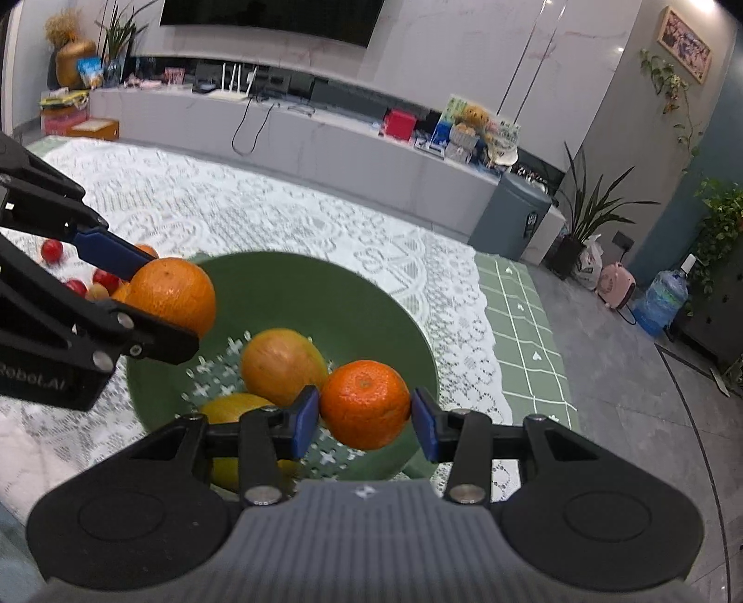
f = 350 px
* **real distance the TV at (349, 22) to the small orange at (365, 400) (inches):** 67
